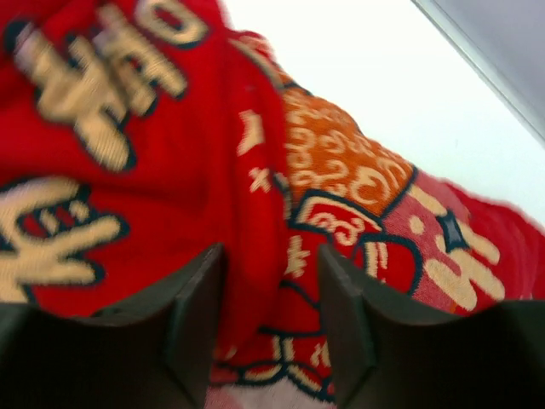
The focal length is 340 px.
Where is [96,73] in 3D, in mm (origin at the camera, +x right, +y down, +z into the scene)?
(-73, -54, 135)

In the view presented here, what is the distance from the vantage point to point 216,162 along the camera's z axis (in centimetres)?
13.5

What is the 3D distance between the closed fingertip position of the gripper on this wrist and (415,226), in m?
0.07

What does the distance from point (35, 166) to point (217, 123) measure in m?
0.07

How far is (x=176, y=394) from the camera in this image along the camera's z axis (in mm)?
78

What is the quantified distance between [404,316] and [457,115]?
0.41 m

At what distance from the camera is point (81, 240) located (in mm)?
129

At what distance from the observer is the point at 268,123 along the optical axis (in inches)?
5.90

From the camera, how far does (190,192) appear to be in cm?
13.6

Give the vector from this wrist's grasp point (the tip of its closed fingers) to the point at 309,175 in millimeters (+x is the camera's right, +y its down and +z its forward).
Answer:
(18, -34, 7)

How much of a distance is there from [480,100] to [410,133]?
0.11 meters

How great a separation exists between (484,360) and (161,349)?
0.06m

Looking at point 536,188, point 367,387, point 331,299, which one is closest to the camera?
point 367,387

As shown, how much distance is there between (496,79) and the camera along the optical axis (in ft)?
1.38

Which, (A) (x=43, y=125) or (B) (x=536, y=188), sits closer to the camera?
(A) (x=43, y=125)

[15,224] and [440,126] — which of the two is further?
[440,126]

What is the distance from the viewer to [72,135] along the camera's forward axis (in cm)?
13.1

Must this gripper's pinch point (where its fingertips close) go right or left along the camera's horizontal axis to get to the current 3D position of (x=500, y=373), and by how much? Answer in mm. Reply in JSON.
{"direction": "right", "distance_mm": 23}

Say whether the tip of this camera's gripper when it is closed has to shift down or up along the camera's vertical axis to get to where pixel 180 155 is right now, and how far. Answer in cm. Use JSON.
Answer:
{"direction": "up", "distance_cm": 4.1}

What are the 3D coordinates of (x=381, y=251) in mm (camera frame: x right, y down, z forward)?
(52, 22, 155)

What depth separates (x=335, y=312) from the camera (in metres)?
0.10

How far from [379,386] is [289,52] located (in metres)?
0.42

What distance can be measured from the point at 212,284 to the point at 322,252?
1.72 inches

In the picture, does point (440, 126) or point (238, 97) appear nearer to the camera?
point (238, 97)

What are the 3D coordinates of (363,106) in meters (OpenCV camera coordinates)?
(0.110, -0.118, 0.397)

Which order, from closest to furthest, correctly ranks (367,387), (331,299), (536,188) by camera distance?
(367,387) → (331,299) → (536,188)

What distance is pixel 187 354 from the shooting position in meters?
0.09
